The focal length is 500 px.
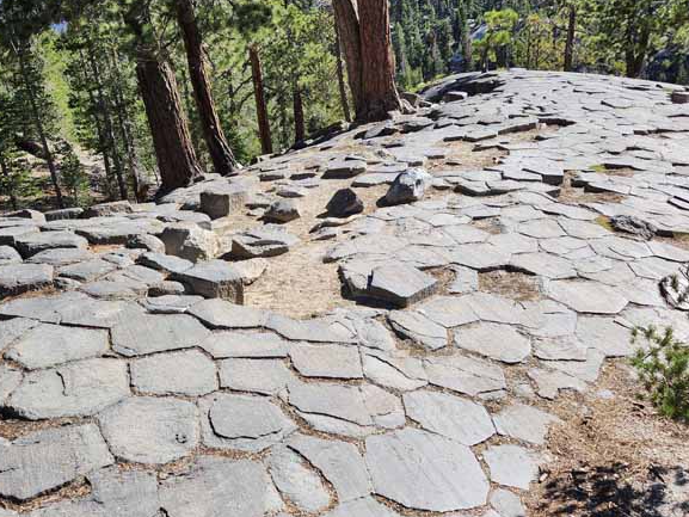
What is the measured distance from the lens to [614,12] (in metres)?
19.6

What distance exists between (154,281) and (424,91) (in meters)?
12.4

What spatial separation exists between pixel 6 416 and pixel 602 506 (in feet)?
8.42

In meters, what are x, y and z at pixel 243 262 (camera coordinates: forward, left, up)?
(4.28, 0.87, -0.02)

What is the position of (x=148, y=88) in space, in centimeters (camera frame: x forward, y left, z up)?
(776, 310, 269)

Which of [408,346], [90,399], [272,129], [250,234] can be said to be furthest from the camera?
[272,129]

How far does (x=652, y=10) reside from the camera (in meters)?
18.4

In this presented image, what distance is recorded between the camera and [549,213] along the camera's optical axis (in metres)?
5.02

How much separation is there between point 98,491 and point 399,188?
14.0ft

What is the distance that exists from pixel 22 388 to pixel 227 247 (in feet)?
8.41

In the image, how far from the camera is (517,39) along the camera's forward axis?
32451 millimetres

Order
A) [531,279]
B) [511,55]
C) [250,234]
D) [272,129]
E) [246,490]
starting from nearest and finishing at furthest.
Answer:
[246,490] < [531,279] < [250,234] < [272,129] < [511,55]

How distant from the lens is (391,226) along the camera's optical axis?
4908mm

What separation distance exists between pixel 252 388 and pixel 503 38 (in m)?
25.1

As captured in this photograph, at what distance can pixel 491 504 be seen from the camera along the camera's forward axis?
2.10m

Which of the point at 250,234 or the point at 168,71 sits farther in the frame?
the point at 168,71

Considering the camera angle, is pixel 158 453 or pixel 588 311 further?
pixel 588 311

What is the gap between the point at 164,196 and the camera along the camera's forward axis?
767 cm

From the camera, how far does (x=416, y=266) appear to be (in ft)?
13.2

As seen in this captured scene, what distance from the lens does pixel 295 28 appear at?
2217cm

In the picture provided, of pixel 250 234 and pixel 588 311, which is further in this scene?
pixel 250 234

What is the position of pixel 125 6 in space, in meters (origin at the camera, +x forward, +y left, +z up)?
(6.93, 3.12, 3.60)

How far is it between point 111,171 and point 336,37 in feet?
46.5
